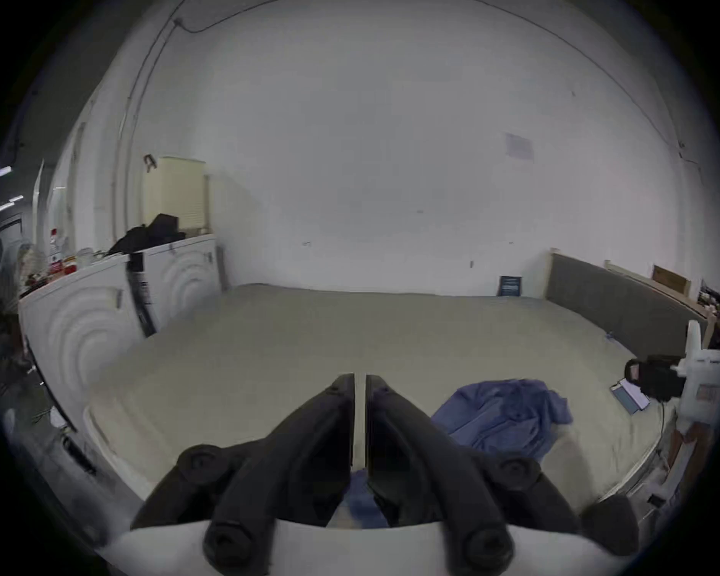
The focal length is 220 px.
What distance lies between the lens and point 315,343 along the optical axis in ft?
2.216

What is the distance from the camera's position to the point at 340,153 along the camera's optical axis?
1052 mm

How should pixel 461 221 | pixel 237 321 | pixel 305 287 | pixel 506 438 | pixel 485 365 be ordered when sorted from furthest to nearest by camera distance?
pixel 305 287 → pixel 461 221 → pixel 237 321 → pixel 485 365 → pixel 506 438

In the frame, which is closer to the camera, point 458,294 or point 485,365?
point 485,365

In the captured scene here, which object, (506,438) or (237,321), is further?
(237,321)

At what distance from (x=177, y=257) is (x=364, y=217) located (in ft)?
3.351

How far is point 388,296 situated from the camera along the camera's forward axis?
3.752ft

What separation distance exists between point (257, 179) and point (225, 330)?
935 millimetres

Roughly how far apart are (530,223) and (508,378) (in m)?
1.110

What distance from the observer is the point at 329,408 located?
79mm

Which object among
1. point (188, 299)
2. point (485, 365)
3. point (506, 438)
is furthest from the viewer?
point (188, 299)

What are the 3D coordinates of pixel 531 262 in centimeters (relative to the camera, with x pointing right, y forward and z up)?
(112.7, 113.3, 17.1)

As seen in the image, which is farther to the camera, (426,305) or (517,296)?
(517,296)

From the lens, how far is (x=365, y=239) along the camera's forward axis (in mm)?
1190

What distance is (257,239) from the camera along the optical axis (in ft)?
4.081

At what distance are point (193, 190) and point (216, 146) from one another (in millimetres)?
370

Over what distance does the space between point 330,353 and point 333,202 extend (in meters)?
0.847

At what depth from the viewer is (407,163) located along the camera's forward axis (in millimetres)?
1045

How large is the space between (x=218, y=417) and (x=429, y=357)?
0.582 m

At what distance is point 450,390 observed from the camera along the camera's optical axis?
0.472 metres

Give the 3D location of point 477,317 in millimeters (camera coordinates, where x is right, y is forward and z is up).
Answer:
(525, 875, -132)

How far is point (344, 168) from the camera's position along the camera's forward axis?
107.8 centimetres

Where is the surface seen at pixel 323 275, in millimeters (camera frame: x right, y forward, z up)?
(-214, 1270, 72)
